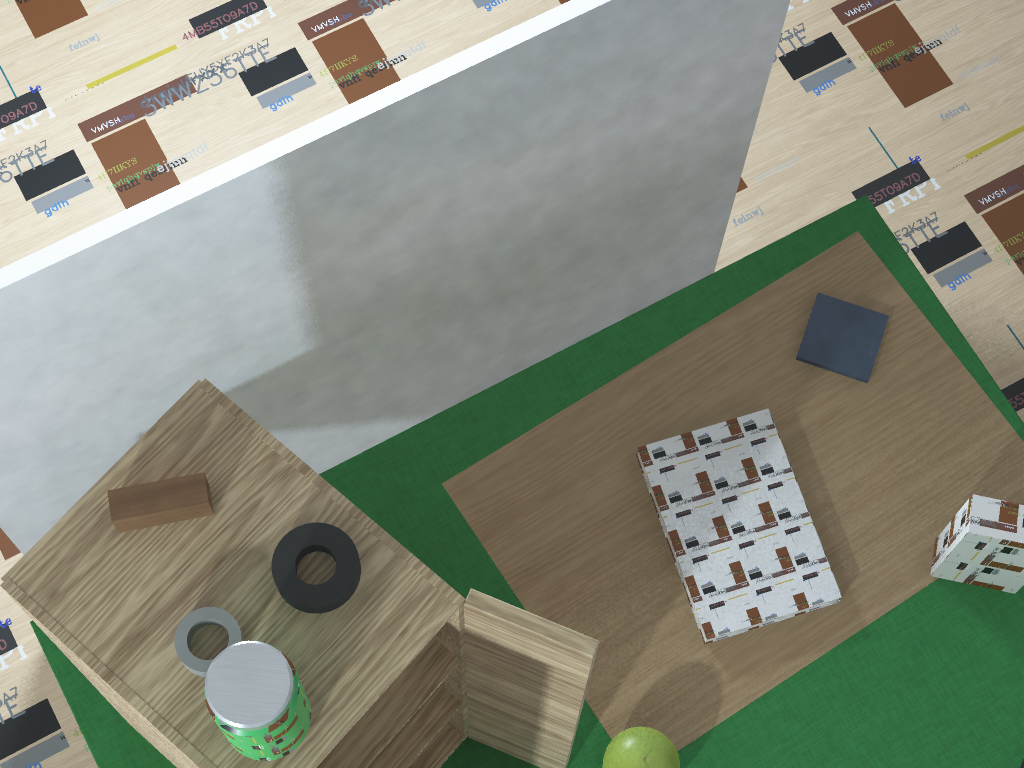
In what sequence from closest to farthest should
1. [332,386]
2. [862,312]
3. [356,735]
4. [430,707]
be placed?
[356,735] → [430,707] → [862,312] → [332,386]

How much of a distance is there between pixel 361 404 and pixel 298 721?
4.221 feet

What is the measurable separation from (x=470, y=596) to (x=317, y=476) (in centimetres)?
15.7

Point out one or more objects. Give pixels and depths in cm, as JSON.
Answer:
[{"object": "box", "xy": [983, 545], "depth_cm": 191.8}, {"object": "tile", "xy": [842, 337], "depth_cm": 214.1}]

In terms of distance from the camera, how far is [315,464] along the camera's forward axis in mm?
2728

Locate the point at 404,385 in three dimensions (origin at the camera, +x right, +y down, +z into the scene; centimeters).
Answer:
(-15.2, 0.2, 263.4)

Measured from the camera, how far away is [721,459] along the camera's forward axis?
6.788 feet

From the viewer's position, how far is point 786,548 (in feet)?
6.670

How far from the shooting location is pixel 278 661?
130.0 cm

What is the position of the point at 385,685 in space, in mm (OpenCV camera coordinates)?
(-97, 231, 1421)

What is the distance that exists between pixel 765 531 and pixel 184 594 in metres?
0.799

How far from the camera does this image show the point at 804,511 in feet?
6.721

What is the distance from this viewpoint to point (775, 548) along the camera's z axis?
6.670ft

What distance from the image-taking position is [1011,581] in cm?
200.6

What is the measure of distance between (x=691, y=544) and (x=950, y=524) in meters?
0.278

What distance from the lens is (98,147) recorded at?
2997 millimetres

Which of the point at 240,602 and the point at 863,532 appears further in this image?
the point at 863,532

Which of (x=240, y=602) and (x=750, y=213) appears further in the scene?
(x=750, y=213)
